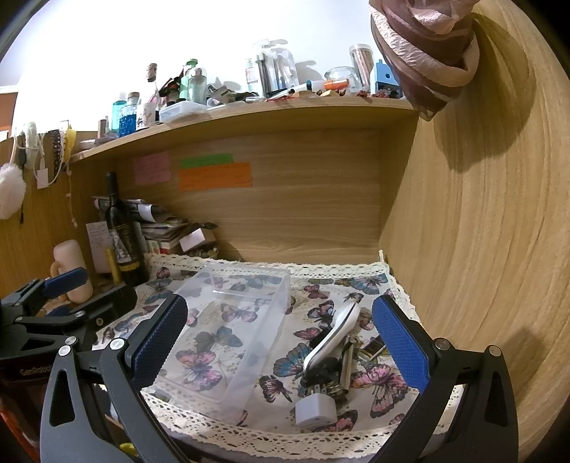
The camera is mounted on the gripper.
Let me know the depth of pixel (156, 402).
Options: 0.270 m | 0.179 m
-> 0.179 m
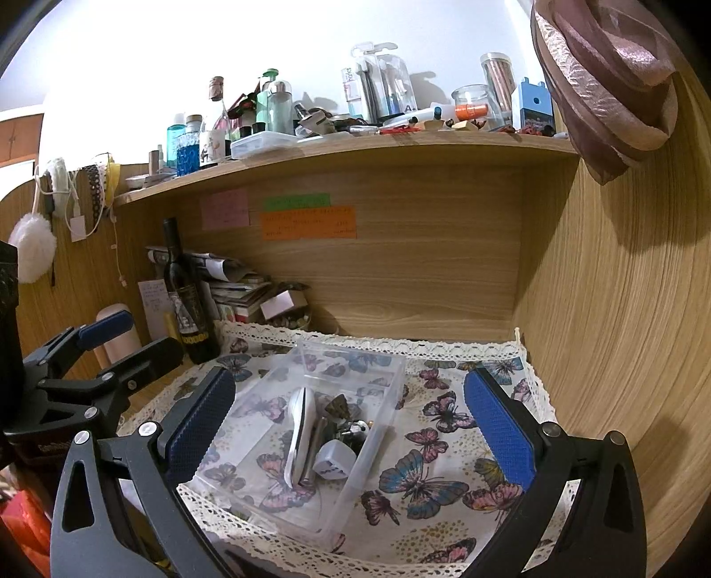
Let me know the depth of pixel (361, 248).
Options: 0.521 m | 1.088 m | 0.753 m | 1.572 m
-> 0.521 m
